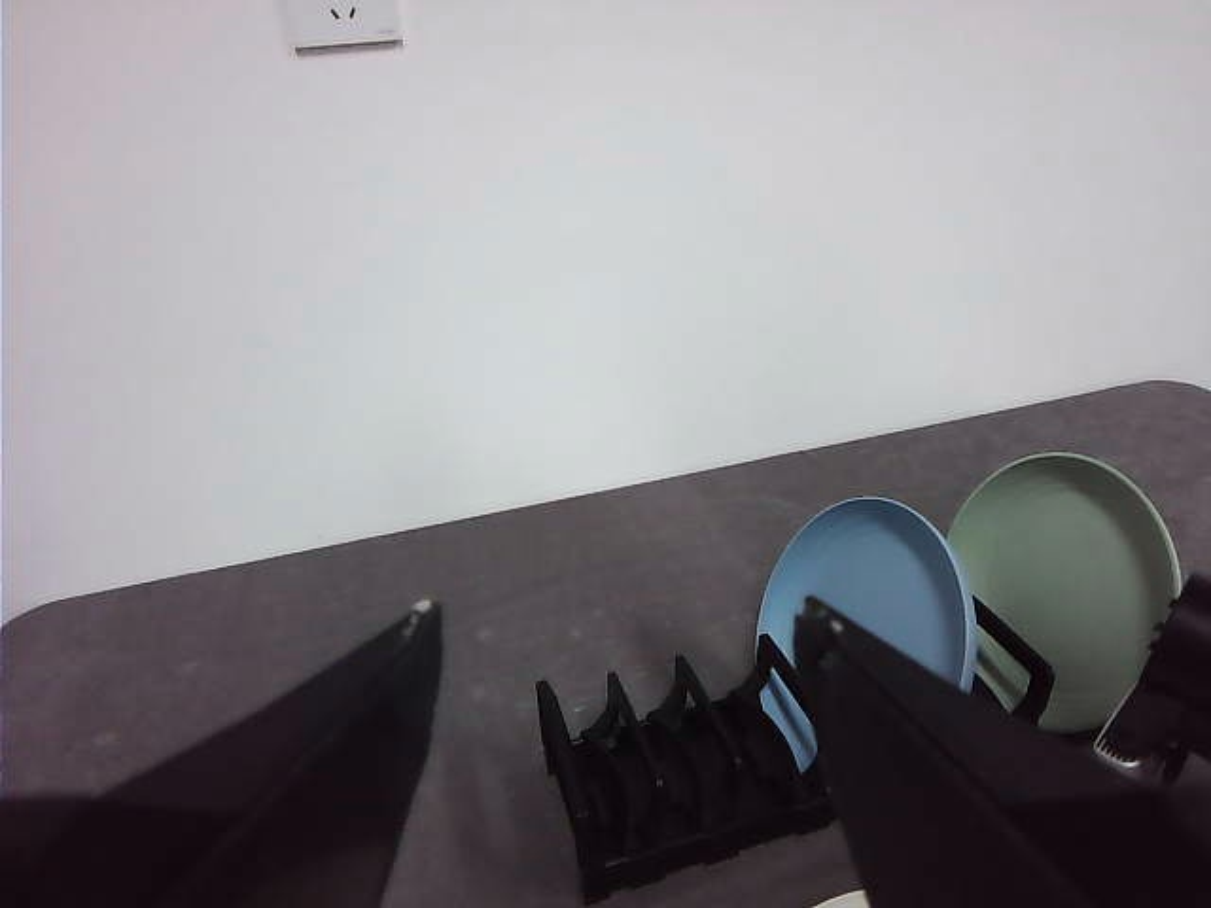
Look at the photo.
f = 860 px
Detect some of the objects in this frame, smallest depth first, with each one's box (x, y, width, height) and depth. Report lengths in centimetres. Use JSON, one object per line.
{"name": "black dish rack", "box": [535, 600, 519, 302], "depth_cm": 58.5}
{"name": "blue plate", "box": [757, 498, 219, 272], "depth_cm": 60.5}
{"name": "green plate", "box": [948, 452, 233, 280], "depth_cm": 63.4}

